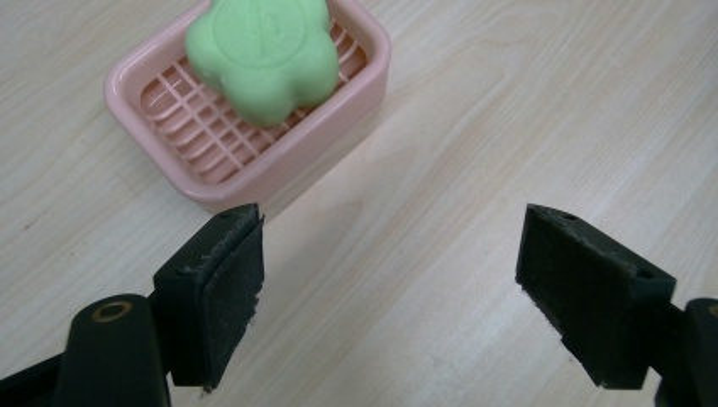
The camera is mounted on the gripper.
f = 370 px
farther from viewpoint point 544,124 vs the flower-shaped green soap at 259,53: point 544,124
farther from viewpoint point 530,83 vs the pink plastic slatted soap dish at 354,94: point 530,83
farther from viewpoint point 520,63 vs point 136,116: point 520,63
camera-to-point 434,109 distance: 20.5 cm
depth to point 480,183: 19.8 cm
